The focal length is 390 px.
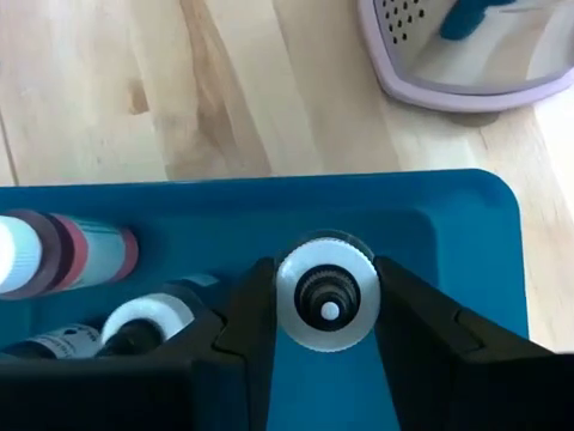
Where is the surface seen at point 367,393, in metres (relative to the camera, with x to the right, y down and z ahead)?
(0.045, 0.098, 0.215)

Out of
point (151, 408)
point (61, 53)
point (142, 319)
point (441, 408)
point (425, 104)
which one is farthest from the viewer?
point (61, 53)

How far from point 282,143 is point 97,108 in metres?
0.112

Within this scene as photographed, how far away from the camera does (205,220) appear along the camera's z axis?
223mm

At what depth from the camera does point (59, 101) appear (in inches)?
9.14

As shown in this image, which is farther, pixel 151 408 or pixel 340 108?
pixel 340 108

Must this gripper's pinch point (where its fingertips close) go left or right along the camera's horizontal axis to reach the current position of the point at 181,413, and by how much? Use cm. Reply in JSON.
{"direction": "left", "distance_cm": 2.3}

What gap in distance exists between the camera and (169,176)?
227 mm

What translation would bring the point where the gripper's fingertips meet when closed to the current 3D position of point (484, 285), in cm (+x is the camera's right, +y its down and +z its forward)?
(7.8, 1.4, 6.8)

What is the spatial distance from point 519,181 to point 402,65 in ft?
0.327

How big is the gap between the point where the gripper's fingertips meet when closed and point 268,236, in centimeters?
11.5

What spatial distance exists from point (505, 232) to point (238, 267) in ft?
0.443

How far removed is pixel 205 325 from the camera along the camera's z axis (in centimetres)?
6.8

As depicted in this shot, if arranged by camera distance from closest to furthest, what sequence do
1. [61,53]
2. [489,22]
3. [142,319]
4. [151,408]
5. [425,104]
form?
[151,408] < [142,319] < [489,22] < [425,104] < [61,53]

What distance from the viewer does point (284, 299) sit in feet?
0.308

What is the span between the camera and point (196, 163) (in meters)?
0.228

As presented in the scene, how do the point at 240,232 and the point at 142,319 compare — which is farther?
the point at 240,232

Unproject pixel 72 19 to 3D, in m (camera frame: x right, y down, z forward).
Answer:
(-0.130, -0.119, 0.236)

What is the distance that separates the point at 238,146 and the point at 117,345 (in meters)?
0.140

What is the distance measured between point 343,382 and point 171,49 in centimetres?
21.8

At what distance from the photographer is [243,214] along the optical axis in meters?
0.222

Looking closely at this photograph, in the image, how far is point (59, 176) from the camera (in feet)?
0.751

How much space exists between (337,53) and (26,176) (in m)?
0.198

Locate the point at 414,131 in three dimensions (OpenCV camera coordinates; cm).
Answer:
(7.5, -5.0, 22.8)

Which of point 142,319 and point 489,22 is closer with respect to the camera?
point 142,319

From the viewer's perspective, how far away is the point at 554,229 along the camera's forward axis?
22.2cm

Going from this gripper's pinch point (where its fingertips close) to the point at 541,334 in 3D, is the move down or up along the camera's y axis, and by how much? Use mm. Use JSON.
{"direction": "down", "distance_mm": 50}
